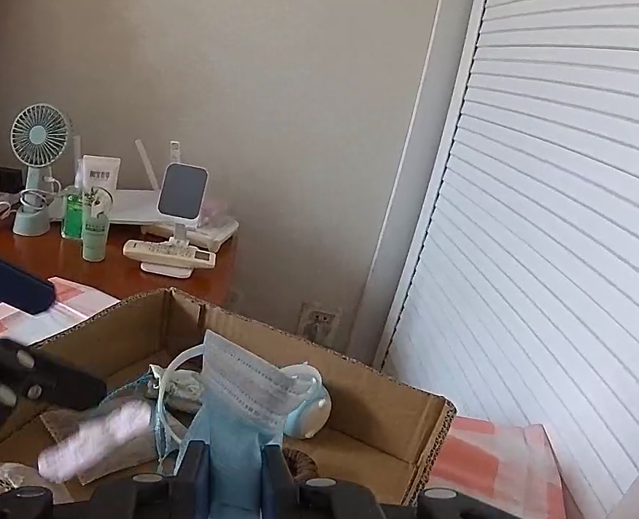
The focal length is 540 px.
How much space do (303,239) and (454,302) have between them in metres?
0.361

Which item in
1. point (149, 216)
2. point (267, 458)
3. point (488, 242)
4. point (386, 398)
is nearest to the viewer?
point (267, 458)

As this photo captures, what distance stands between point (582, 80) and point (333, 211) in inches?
23.00

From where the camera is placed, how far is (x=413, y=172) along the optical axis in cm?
100.7

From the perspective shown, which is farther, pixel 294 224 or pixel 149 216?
pixel 294 224

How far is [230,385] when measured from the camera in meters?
0.121

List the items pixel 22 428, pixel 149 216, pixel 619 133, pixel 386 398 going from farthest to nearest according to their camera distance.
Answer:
pixel 149 216 > pixel 619 133 > pixel 386 398 > pixel 22 428

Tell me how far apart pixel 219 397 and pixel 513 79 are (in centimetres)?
74.2

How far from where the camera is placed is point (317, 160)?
3.299 ft

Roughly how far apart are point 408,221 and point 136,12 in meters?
0.637

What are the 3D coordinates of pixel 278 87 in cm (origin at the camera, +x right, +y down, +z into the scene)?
(-6.7, -31.4, 95.1)

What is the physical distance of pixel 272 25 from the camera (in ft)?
2.988

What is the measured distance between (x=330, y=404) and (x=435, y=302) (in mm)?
537

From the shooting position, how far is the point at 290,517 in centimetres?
8.8

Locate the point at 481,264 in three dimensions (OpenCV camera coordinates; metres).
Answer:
(0.228, 0.003, 0.744)

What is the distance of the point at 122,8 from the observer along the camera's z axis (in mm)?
865

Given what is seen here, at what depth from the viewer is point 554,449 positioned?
47.2 centimetres

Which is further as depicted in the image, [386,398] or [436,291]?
[436,291]

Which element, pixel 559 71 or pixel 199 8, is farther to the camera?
pixel 199 8

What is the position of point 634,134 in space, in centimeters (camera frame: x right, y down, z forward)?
(30.0, -12.5, 44.2)

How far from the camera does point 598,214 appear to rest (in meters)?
0.489

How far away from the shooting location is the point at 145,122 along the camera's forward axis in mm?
947

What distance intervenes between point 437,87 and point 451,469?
2.431 feet
